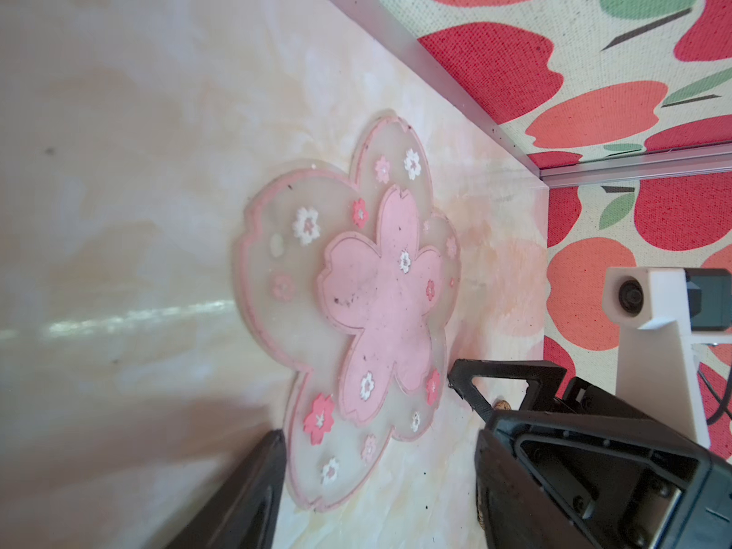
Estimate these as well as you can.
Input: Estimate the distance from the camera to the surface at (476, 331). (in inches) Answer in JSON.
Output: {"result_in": 9.8}
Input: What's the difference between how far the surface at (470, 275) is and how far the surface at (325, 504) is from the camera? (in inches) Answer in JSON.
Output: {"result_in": 4.4}
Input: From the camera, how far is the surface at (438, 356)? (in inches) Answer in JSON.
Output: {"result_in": 7.5}
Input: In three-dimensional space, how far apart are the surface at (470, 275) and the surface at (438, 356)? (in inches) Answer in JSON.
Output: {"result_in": 2.8}
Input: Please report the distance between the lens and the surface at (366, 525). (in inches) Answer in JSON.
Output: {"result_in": 5.6}
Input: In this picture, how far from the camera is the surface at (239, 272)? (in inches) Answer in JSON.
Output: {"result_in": 3.5}
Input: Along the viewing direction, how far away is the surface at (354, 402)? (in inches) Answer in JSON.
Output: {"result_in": 5.1}
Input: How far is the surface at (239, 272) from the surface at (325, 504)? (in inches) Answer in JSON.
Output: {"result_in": 3.6}
